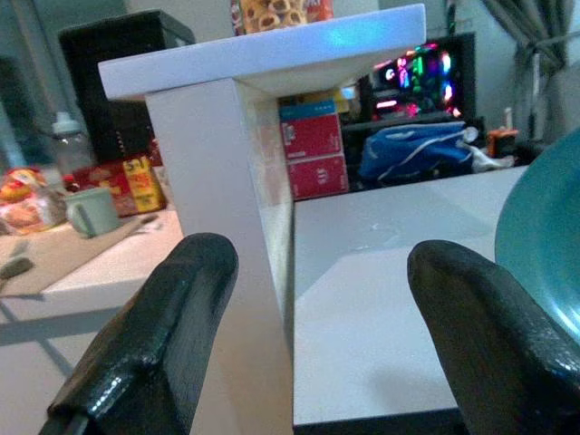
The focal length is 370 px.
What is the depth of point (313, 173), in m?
0.919
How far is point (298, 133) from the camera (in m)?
0.887
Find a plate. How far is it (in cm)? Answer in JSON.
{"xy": [538, 226], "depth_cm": 25.6}
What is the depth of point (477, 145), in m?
1.008
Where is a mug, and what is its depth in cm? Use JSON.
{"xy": [91, 212], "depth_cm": 66.4}
